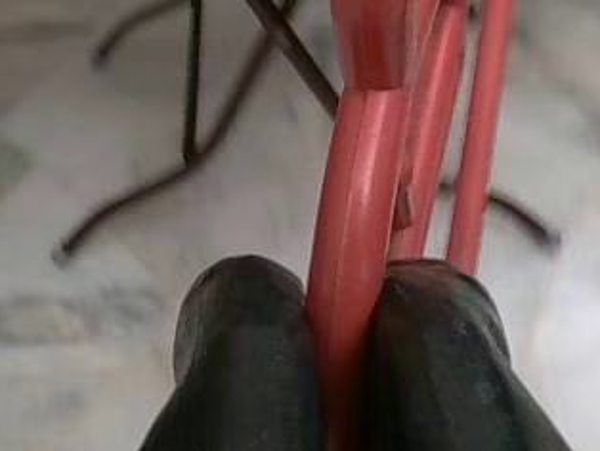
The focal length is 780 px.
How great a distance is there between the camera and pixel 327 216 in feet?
0.273

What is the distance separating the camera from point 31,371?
907 mm

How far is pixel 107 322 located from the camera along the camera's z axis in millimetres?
944

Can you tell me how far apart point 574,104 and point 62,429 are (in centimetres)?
83.6

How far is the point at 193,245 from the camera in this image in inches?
39.73

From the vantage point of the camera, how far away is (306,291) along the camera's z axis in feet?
0.277

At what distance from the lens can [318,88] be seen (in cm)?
81.5

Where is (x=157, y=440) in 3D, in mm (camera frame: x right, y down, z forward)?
(-12, 18, 65)

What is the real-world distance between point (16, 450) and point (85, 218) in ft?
1.068

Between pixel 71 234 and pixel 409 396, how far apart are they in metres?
1.000

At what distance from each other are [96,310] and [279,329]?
0.920 m

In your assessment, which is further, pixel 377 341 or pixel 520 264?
pixel 520 264

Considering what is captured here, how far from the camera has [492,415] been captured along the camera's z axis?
0.210 feet

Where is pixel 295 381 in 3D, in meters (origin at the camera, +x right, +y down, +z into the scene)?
(0.000, 0.014, 0.069)

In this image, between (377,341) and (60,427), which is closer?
(377,341)

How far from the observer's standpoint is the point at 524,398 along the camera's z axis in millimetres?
69

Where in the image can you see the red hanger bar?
(367, 16)
